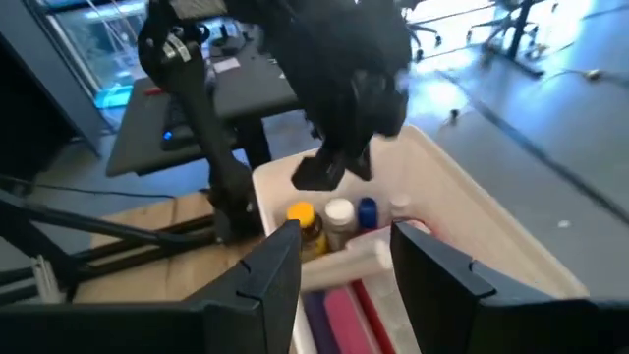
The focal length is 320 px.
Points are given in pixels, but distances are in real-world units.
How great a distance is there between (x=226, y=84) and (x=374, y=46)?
0.786m

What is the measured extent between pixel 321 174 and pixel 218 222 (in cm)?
48.0

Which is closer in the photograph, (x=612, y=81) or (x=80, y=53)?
(x=612, y=81)

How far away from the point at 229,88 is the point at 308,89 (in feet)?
2.245

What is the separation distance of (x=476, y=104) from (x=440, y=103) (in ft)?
0.901

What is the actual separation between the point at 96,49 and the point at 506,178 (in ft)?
12.113

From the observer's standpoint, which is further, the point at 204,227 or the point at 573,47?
the point at 573,47

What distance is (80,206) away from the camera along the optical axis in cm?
217.5

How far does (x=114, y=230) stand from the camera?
0.619 meters

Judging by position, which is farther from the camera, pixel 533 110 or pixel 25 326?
pixel 533 110

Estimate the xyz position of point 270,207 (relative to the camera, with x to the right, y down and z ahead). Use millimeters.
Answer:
(-87, 51, 555)

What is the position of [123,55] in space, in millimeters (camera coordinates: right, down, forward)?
(-1973, -1225, 3158)

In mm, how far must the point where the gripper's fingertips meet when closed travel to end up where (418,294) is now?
32

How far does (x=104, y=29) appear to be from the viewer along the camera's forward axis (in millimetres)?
2973

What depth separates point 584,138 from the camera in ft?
6.987

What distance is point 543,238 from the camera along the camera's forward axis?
5.304ft

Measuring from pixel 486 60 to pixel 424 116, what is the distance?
115.1cm

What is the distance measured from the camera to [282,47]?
0.293m

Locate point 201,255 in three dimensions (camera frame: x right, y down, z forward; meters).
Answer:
(-0.260, 0.168, 0.696)

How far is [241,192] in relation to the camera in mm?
634

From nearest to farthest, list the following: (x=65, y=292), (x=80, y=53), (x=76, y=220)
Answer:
(x=76, y=220) → (x=65, y=292) → (x=80, y=53)

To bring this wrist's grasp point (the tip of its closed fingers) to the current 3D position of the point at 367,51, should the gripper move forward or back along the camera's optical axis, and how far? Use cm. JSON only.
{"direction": "forward", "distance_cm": 15.5}

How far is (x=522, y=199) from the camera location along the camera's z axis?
1822mm

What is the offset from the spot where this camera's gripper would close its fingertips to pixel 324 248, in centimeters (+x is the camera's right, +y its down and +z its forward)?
(-0.3, 11.1, 48.2)

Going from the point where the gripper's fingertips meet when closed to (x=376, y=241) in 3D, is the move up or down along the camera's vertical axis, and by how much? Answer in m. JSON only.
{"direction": "down", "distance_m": 0.090}

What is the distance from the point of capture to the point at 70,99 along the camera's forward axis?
2.545m

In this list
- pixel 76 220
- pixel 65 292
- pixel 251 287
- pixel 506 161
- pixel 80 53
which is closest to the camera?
pixel 251 287
